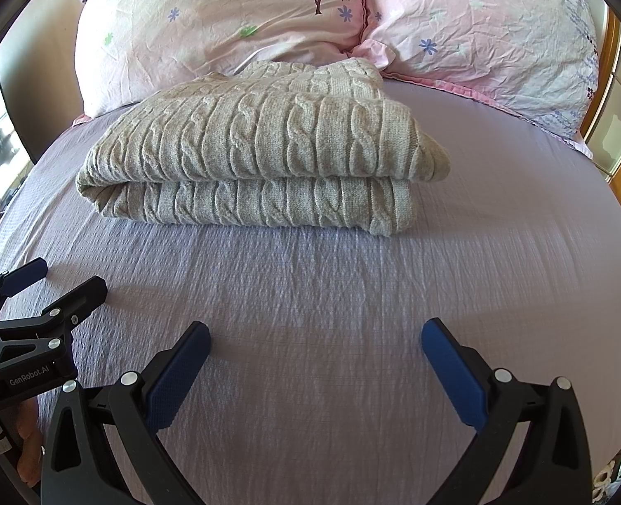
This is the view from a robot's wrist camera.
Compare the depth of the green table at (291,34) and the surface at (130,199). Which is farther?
not in this picture
